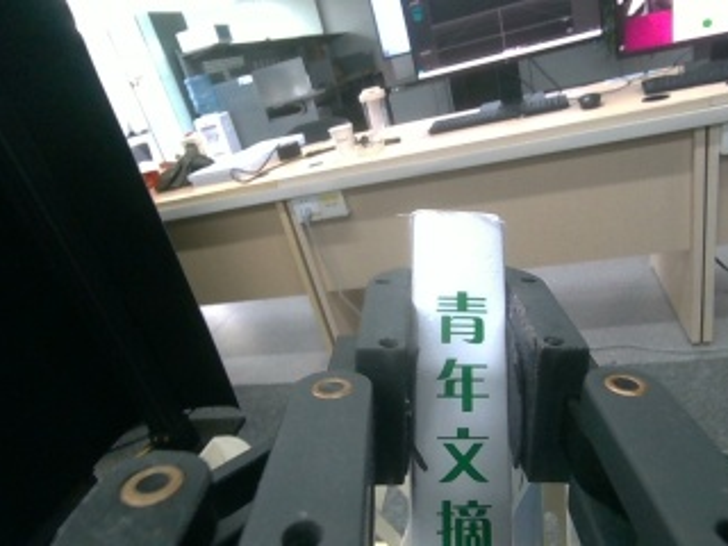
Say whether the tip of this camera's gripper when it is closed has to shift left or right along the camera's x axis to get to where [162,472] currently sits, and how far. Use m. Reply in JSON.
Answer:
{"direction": "left", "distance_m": 0.042}

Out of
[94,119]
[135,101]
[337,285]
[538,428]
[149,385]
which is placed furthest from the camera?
[135,101]

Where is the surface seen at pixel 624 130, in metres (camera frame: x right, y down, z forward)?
(0.653, -0.357, 1.184)

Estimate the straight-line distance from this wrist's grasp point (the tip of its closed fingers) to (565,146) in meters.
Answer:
1.284

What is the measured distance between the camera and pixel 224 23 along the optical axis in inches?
167.18

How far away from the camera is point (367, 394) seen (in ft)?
0.225

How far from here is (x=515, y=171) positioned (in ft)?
4.325

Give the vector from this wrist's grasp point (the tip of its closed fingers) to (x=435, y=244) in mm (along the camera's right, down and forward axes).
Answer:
(-5, -12, -17)

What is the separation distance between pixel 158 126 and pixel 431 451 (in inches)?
182.64

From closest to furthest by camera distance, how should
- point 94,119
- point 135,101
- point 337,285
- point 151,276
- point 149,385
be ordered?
point 94,119 → point 151,276 → point 149,385 → point 337,285 → point 135,101

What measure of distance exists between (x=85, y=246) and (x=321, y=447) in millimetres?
1448

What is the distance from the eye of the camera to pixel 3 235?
127.0 centimetres

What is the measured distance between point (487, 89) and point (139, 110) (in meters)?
3.253

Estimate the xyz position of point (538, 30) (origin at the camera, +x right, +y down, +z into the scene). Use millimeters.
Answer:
(546, -760, 1505)

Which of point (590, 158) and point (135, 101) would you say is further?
point (135, 101)

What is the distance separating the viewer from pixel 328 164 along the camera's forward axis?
1525mm

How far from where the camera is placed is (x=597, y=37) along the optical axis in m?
1.476

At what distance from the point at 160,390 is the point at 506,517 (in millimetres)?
1582

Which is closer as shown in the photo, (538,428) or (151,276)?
(538,428)

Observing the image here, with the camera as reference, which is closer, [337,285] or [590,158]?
[590,158]

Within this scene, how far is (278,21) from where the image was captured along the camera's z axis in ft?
13.596

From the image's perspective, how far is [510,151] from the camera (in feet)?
4.217

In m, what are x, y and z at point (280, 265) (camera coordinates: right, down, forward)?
(-0.269, -0.026, 1.665)

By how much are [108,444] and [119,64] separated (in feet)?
10.975

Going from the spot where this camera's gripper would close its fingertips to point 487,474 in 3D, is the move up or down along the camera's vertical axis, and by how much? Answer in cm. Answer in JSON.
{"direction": "down", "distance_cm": 2.9}

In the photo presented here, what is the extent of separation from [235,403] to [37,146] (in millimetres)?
847

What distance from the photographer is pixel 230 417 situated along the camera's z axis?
175.5 cm
